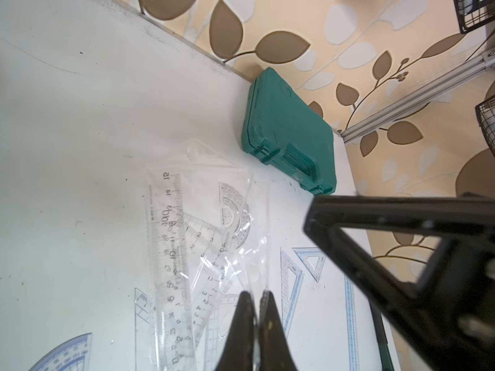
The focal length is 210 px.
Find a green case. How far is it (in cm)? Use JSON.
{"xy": [287, 135], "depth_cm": 39.8}
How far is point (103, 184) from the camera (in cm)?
23.2
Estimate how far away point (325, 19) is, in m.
0.403
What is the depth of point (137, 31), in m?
0.320
